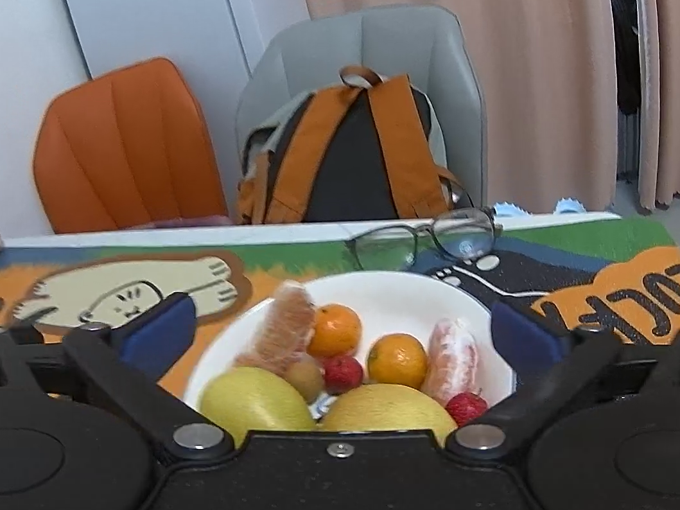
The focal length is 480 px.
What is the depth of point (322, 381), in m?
0.30
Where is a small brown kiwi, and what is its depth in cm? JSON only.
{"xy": [303, 375], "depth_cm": 29.1}
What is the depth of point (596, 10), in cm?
121.0
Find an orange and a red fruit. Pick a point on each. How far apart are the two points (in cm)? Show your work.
Orange: pixel (396, 360), depth ≈ 27.1 cm
Red fruit: pixel (463, 406), depth ≈ 22.4 cm
Offset across the image ≈ 3.2 cm
Depth offset = 27.1 - 22.4 = 4.7 cm
Total distance = sqrt(offset across the image^2 + depth offset^2) = sqrt(3.2^2 + 4.7^2) = 5.7 cm
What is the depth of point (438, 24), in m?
0.74
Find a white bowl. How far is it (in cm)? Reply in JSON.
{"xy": [392, 302], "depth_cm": 33.2}
